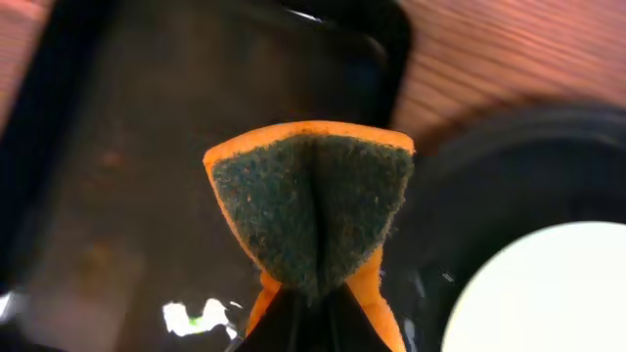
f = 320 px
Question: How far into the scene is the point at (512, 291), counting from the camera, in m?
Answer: Looks like 0.205 meters.

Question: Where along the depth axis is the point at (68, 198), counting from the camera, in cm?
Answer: It's 18.8 centimeters away.

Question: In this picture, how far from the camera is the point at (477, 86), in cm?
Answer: About 22.4 centimeters.

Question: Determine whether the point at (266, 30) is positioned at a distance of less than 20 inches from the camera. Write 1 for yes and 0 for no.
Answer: 1

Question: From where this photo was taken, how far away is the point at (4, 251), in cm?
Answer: Close to 17.7 centimeters.

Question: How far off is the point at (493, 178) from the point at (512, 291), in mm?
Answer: Somewhere around 75 millimeters.

